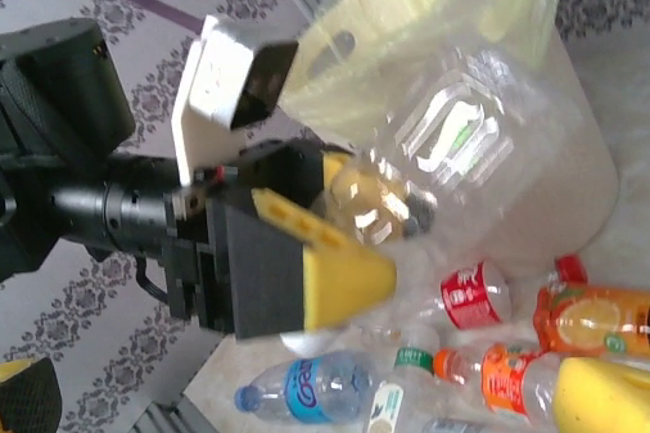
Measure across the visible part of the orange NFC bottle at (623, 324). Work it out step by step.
Physical size ≈ 4.7 cm
Edge pixels: (622, 352), (626, 289)
Size in the image = sqrt((626 - 622)^2 + (352 - 289)^2) = 63 px
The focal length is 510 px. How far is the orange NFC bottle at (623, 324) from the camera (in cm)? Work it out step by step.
Distance from the camera = focal length * physical size / size in the image = 510 * 4.7 / 63 = 38.0 cm
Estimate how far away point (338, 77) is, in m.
0.392
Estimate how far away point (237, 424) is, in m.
0.662
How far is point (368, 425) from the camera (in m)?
0.452
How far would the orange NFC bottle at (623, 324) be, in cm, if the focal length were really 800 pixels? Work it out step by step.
Distance from the camera = focal length * physical size / size in the image = 800 * 4.7 / 63 = 59.7 cm
